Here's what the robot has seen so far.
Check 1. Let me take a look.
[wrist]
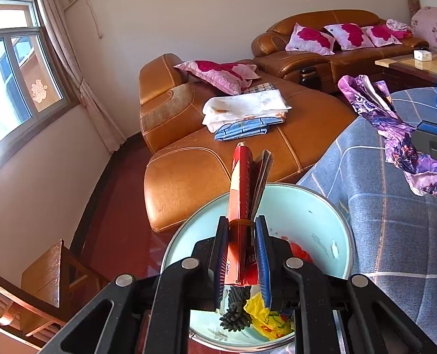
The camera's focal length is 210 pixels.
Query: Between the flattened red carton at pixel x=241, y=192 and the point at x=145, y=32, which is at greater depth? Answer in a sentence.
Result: The point at x=145, y=32 is more distant.
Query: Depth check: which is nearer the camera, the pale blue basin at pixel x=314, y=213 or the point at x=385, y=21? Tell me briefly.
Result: the pale blue basin at pixel x=314, y=213
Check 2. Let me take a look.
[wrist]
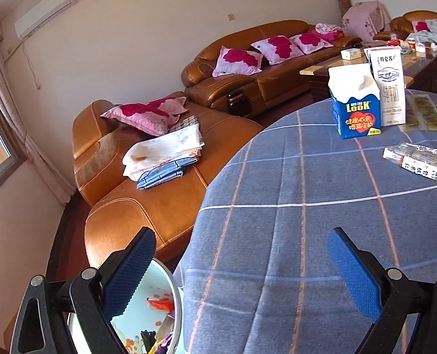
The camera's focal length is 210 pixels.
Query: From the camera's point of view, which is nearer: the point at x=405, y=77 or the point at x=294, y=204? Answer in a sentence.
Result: The closer one is the point at x=294, y=204.
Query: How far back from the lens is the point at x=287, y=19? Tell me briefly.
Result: Close to 2.28m.
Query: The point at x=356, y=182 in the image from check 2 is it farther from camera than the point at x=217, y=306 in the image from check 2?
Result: Yep
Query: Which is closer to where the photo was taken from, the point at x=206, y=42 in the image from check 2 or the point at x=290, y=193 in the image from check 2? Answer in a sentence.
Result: The nearer one is the point at x=290, y=193 in the image from check 2.
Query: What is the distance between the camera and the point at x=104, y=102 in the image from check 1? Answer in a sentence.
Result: It's about 2.25m away.
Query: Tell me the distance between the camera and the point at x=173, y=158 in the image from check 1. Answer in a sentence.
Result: I'd say 0.94m.
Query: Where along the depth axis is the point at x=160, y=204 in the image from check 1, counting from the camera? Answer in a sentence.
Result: I'd say 0.82m.
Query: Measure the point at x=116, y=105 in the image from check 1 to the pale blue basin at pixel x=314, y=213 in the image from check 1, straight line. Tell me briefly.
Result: Just about 2.63m.
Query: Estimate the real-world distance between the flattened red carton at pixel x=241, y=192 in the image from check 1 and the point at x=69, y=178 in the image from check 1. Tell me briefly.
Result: ~1.90m
